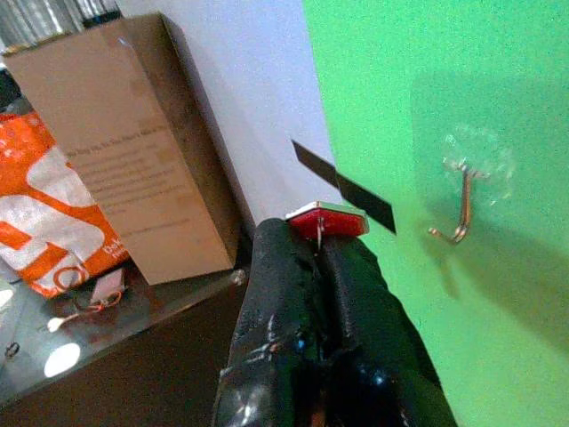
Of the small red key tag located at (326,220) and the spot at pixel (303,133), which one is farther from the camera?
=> The spot at pixel (303,133).
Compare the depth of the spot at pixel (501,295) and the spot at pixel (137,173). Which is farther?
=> The spot at pixel (137,173).
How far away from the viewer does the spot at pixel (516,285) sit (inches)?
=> Roughly 4.6 in.
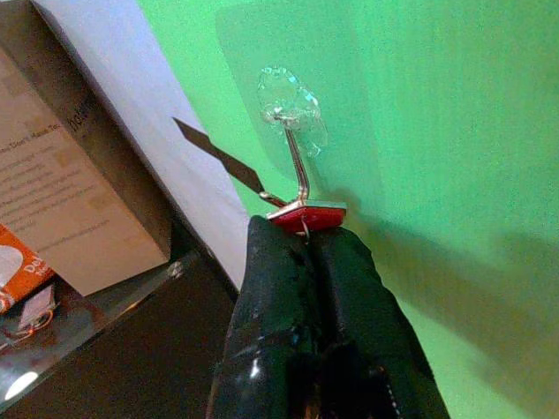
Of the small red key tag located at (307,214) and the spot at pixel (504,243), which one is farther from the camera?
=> The small red key tag located at (307,214).
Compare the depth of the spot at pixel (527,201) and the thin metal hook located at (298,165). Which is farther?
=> The thin metal hook located at (298,165).
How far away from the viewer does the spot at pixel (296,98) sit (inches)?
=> Roughly 3.7 in.
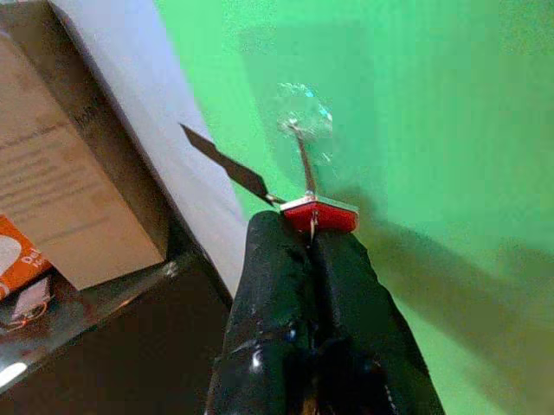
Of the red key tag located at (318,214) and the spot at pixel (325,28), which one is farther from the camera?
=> The red key tag located at (318,214).
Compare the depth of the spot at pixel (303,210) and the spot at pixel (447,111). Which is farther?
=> The spot at pixel (303,210).
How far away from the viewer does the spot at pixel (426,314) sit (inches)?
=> Roughly 4.1 in.
